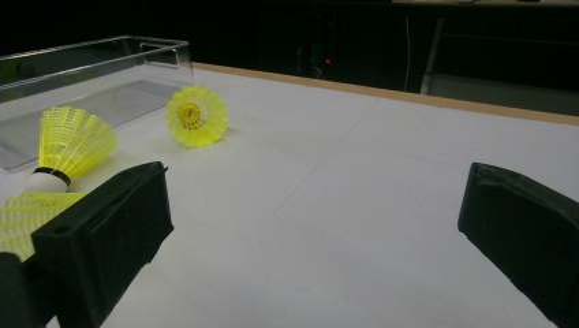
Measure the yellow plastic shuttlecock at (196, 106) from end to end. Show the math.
True size ≈ 6.4 cm
Endpoints: (196, 85), (196, 146)
Size in the image = 146 - 85 = 61 px
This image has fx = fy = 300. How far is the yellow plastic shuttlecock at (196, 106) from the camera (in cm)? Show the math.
Depth = focal length × true size / size in the image = 300 × 6.4 / 61 = 31.5 cm
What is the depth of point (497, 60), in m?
1.33
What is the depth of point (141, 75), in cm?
36.7
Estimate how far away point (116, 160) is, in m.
0.30
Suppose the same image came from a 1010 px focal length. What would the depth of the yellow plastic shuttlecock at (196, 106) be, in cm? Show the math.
Depth = focal length × true size / size in the image = 1010 × 6.4 / 61 = 106.0 cm
